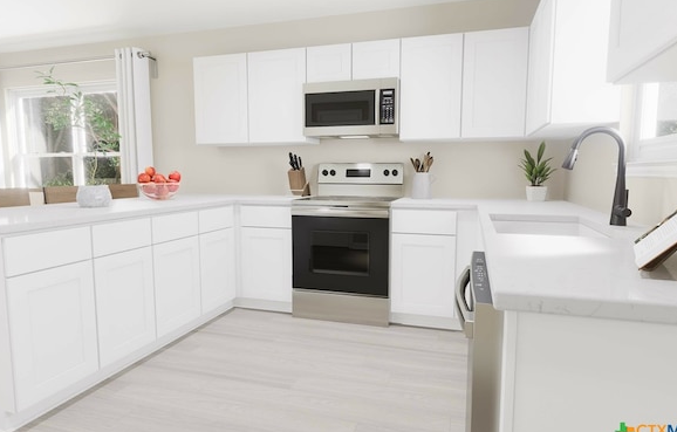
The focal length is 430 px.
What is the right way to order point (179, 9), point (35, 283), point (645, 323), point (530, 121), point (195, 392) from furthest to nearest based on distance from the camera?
point (179, 9) → point (530, 121) → point (195, 392) → point (35, 283) → point (645, 323)

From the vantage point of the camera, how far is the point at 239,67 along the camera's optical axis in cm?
349

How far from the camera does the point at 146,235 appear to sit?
2.42m

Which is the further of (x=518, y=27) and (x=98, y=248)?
(x=518, y=27)

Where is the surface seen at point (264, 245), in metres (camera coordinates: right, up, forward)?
(-0.58, -0.23, 3.30)

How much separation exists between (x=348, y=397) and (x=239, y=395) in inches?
21.1

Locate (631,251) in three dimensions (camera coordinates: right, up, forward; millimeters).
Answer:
(732, -88, 1063)

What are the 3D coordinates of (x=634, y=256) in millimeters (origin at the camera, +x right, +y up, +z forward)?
(679, -94, 978)

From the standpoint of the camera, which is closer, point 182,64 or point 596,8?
point 596,8

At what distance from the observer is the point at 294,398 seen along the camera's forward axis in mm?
2067

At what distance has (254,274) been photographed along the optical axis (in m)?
3.35

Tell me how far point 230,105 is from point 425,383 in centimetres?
262

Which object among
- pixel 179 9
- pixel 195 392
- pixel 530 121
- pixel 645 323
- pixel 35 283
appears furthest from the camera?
pixel 179 9

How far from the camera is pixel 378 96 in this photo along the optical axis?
3.09 m

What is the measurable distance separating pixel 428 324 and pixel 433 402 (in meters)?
1.00

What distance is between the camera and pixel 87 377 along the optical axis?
2096 mm

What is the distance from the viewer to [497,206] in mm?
2584

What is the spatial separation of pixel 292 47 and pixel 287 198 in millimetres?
1379

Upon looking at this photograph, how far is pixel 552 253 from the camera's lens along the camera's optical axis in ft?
3.27

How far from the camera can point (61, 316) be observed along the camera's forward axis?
75.3 inches

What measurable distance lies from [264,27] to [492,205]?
2.53m

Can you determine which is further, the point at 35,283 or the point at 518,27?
the point at 518,27

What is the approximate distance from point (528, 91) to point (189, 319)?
8.84ft
